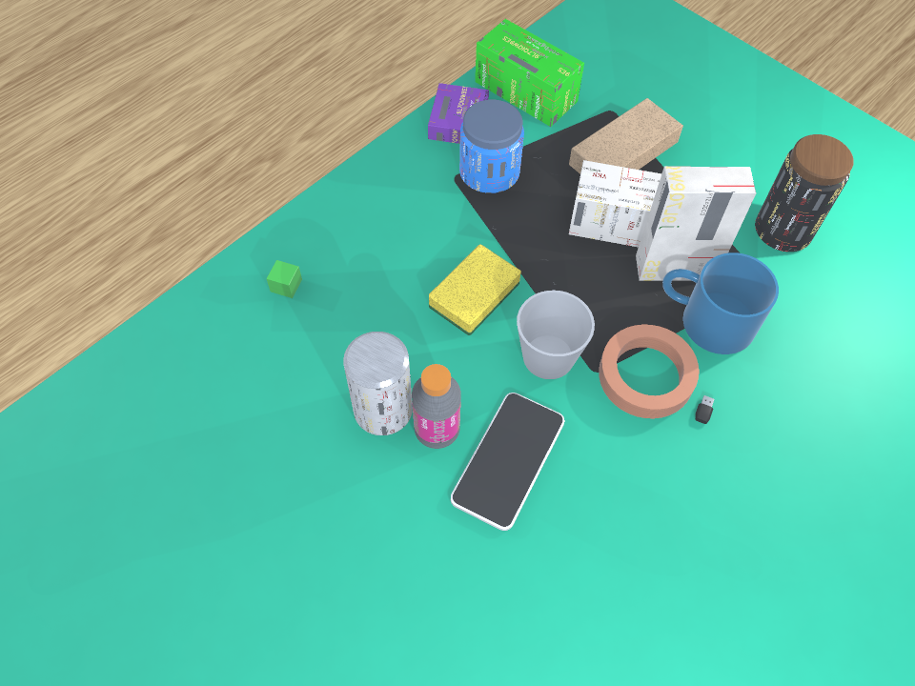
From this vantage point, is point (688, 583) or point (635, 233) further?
point (635, 233)

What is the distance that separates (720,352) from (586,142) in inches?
13.03

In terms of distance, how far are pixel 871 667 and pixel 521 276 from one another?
56.2 cm

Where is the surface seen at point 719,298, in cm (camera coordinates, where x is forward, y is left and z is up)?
(106.3, -31.7, 5.4)

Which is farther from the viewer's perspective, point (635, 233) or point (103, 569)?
point (635, 233)

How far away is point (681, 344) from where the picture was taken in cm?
100.7

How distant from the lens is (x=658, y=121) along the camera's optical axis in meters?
1.170

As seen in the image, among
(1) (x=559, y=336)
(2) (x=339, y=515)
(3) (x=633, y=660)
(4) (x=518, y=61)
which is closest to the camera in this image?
(3) (x=633, y=660)

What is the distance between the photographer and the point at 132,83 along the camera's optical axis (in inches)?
93.77

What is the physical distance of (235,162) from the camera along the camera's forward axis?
2.245m

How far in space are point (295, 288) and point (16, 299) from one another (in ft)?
4.163

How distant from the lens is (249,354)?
40.23 inches

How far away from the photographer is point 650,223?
1.019m

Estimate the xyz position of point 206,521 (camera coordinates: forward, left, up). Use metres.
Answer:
(0.920, 0.264, -0.188)

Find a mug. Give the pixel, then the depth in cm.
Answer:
(731, 292), 106.0 cm

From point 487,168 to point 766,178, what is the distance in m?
0.380

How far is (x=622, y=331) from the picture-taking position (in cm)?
101.5

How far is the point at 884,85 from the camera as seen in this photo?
241.3 centimetres
